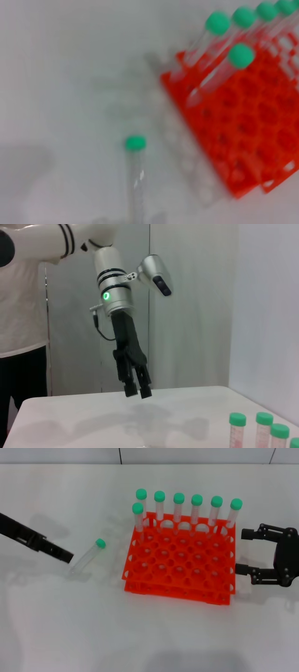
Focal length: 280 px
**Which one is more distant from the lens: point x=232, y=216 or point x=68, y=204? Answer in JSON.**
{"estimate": "point x=232, y=216"}

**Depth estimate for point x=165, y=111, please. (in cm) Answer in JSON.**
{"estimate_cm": 35.1}

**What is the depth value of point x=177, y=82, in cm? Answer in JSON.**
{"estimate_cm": 34.4}

